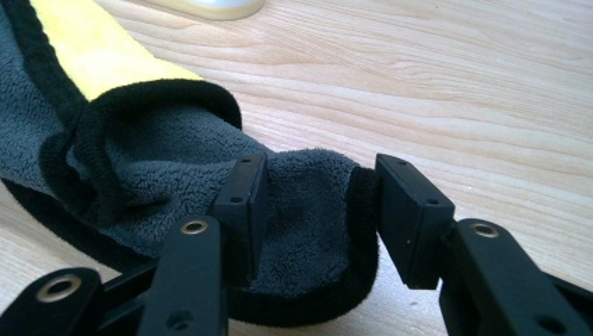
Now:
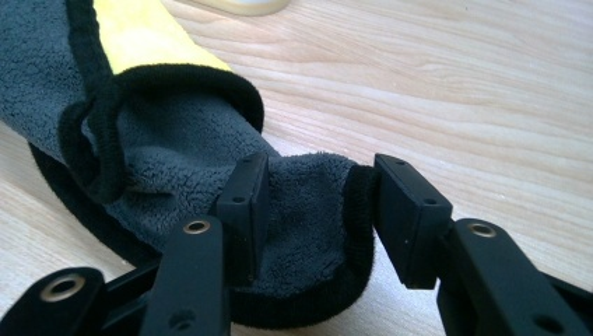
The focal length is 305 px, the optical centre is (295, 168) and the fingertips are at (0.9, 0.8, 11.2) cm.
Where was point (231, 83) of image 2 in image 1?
[207, 91]
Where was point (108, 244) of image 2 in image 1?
[87, 251]
